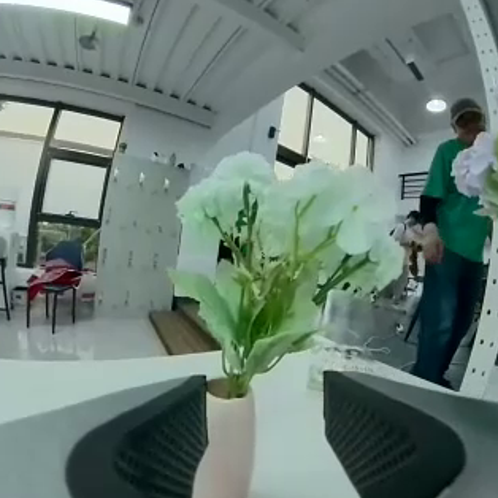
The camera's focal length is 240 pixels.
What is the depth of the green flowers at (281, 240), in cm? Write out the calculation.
Real size ≈ 12.0 cm
Edges: (200, 303), (370, 174)
Size in the image = sqrt((370 - 200)^2 + (303 - 174)^2) = 213 px
Depth = focal length * real size / size in the image = 240 * 12.0 / 213 = 13.5 cm
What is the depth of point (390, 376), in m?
0.432
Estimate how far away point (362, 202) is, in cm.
12.5
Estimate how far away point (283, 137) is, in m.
4.139
